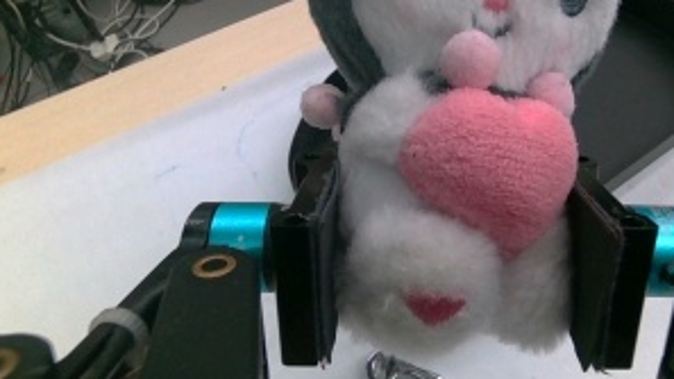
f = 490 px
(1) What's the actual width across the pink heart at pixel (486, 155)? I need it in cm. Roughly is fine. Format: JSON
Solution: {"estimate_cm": 2}
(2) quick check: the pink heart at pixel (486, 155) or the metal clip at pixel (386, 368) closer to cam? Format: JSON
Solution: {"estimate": "pink heart"}
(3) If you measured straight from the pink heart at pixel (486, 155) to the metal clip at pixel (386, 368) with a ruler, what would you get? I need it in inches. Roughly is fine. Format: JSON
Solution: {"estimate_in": 8}
